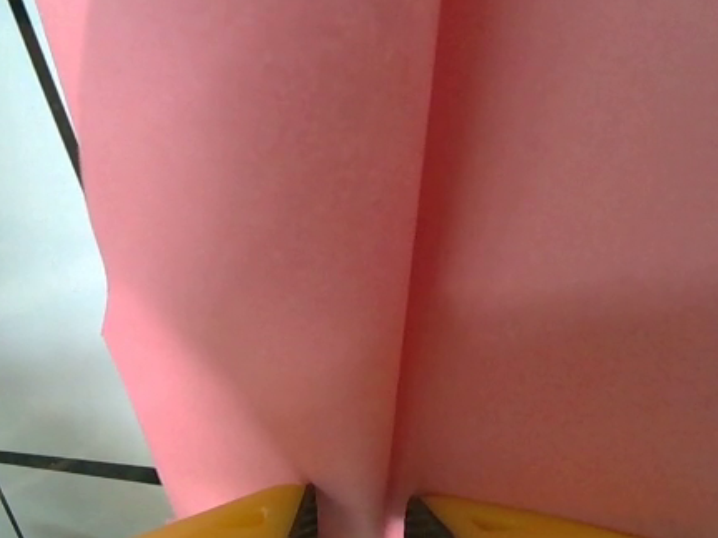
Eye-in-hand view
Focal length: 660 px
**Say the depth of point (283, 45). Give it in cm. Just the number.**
7.2

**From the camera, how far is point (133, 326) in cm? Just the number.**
10.3

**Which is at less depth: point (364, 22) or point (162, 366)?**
point (364, 22)

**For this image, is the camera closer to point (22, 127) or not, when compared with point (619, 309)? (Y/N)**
N

